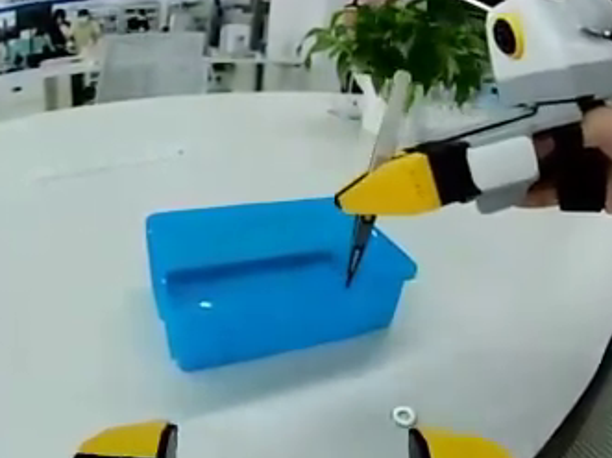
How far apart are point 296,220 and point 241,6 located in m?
5.089

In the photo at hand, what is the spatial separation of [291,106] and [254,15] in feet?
14.112

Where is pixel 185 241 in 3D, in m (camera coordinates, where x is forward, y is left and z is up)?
(0.302, 0.096, -0.009)

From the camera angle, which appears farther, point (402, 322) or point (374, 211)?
point (402, 322)

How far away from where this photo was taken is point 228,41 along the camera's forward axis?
3.164 meters

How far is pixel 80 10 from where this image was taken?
3.813 meters

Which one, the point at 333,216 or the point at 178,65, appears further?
the point at 178,65

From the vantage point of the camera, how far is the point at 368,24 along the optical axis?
683 millimetres

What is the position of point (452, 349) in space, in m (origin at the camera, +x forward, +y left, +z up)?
(0.266, -0.109, -0.090)

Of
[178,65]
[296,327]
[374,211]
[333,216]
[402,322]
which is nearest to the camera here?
[374,211]

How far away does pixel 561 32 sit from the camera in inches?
5.93

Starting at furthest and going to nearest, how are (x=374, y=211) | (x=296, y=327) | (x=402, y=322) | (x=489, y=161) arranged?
(x=402, y=322)
(x=296, y=327)
(x=374, y=211)
(x=489, y=161)

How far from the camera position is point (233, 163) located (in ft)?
1.857

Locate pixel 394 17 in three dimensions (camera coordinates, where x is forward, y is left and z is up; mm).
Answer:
(667, -175, 413)

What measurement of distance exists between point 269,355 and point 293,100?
3.191ft

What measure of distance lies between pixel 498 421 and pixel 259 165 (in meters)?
0.466

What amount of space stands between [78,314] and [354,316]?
204mm

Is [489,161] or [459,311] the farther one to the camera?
[459,311]

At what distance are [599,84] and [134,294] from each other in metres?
0.344

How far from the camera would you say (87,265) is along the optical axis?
1.008 feet

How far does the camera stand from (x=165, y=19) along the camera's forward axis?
13.903 feet

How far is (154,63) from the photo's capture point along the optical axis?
1.510 meters

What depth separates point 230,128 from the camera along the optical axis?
2.466 ft
